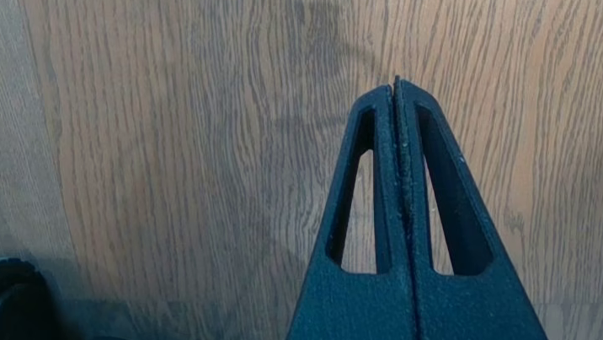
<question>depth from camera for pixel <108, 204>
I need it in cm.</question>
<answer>48.2 centimetres.</answer>
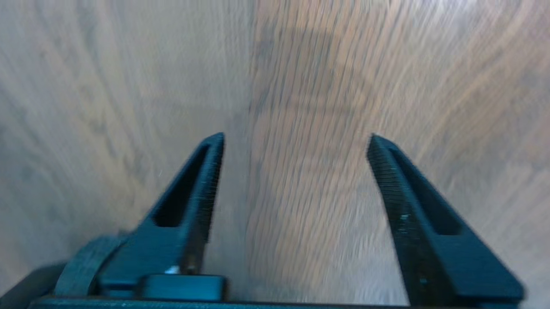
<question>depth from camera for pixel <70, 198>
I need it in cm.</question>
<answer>44.3 centimetres.</answer>
